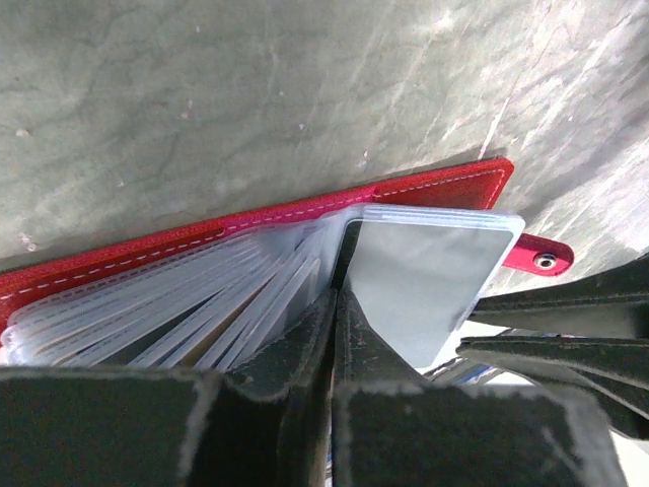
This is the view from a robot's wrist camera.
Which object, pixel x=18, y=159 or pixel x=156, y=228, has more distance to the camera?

pixel x=156, y=228

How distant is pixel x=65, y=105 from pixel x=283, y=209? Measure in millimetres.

about 52 mm

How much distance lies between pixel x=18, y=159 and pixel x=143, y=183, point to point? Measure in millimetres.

about 20 mm

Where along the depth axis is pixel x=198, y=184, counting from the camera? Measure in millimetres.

about 95 mm

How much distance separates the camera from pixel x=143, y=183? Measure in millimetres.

about 88 mm

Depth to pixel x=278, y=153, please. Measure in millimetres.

about 100 mm

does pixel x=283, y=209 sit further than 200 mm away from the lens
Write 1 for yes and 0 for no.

0

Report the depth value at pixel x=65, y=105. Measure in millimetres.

about 72 mm

